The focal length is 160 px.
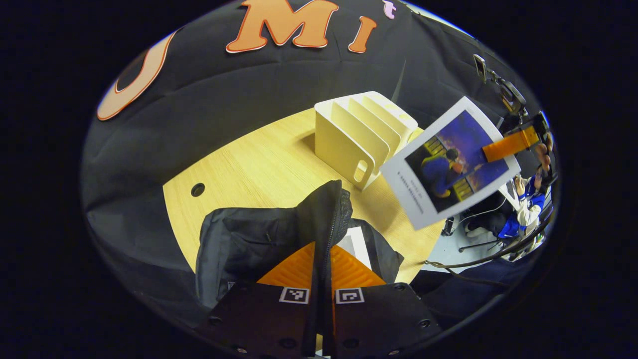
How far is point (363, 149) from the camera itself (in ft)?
1.19

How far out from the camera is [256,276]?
0.879ft

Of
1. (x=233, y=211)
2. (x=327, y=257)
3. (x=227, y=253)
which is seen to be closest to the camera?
(x=327, y=257)

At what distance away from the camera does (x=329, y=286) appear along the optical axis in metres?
0.07

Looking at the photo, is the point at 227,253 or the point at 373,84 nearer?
the point at 227,253

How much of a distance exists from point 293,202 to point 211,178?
0.31 metres

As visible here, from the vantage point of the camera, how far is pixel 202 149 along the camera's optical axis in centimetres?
48.2

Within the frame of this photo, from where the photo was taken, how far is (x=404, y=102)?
3.440ft

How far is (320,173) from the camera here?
1.641ft

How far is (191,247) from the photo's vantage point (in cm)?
30.9

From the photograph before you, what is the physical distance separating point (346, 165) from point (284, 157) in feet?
0.71

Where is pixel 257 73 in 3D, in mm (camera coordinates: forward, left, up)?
(379, 200, 413)

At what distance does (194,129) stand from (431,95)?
149.7cm

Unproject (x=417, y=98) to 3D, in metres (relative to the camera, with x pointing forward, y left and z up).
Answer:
(0.938, -0.813, 0.783)

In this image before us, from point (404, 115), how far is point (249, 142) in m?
0.63

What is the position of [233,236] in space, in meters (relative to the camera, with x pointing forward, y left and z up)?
(0.319, 0.198, -0.143)

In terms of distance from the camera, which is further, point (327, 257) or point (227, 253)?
point (227, 253)

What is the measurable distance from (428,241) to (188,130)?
85.9 centimetres

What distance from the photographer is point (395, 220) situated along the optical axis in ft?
1.33

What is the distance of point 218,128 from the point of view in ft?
1.53

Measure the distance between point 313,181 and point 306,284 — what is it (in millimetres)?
410

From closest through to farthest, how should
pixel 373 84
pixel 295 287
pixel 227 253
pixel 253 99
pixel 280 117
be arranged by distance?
1. pixel 295 287
2. pixel 227 253
3. pixel 253 99
4. pixel 280 117
5. pixel 373 84
